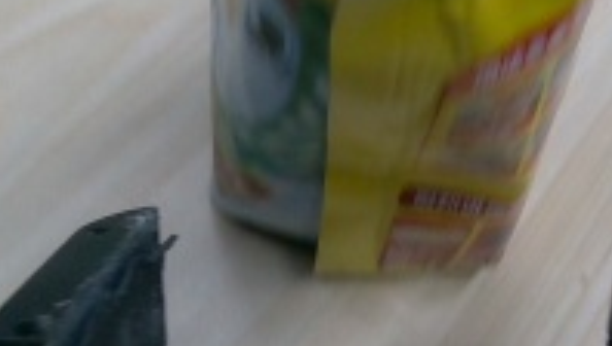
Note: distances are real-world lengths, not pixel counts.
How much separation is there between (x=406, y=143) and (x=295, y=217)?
0.139 ft

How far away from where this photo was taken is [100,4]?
0.223 metres

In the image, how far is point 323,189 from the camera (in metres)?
0.134

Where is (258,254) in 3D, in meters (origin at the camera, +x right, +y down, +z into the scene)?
(-0.012, 0.021, 0.169)

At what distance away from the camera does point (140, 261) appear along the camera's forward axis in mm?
89

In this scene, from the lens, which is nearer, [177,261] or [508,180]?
[508,180]

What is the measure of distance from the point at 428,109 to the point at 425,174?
1.8 cm

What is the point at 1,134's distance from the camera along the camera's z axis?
0.619 ft

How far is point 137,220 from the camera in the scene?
0.093 metres

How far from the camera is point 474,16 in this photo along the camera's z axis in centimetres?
9.4

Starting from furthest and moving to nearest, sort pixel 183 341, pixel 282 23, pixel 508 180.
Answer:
pixel 183 341
pixel 508 180
pixel 282 23

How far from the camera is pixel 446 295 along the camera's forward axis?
0.537ft

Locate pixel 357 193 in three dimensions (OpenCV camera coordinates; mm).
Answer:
(10, 4, 129)

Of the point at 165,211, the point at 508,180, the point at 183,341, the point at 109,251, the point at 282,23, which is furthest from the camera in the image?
the point at 165,211

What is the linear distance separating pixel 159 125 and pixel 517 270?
0.349 feet

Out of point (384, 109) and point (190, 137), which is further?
point (190, 137)

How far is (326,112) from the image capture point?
11.4cm

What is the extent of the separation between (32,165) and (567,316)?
0.145 meters

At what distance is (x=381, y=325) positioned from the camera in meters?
0.158

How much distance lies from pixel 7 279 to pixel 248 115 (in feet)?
0.263

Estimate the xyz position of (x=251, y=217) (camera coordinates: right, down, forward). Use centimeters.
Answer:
(-1.3, 1.1, 16.1)

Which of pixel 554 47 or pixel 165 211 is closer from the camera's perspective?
pixel 554 47

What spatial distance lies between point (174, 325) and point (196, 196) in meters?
0.037
